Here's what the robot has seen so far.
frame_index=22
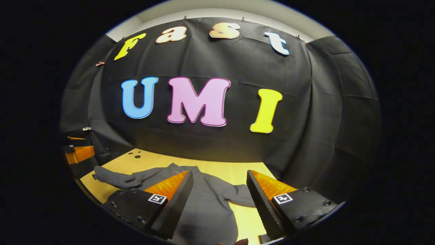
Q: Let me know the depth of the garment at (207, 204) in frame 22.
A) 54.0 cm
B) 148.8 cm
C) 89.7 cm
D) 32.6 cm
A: D)
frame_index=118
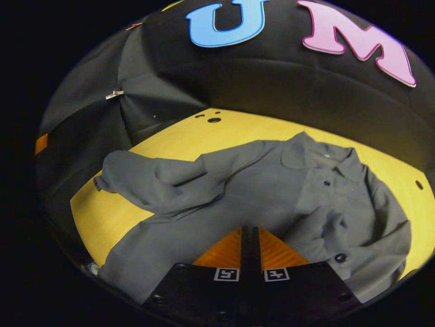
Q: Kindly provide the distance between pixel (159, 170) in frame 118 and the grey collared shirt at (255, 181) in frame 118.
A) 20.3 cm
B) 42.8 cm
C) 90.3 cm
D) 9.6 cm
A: A)
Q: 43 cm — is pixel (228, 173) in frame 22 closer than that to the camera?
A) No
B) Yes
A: A)
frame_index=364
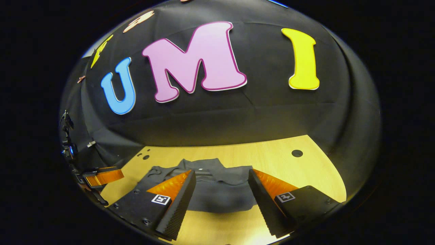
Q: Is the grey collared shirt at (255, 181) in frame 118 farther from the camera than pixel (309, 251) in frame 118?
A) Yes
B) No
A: A)
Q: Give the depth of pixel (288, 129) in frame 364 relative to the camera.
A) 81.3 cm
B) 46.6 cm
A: B)
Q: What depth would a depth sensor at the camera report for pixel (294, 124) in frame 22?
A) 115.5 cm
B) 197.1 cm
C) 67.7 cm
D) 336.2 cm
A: C)
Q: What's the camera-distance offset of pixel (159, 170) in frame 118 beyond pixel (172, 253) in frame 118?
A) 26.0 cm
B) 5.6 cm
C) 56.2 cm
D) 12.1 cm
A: D)
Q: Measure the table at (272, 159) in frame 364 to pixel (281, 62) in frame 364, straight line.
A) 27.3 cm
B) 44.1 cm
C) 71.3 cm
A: B)
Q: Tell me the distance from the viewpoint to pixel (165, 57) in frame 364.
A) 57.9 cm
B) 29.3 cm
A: B)
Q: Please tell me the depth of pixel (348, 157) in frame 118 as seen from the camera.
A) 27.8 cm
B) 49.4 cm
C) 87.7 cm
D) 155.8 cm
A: A)
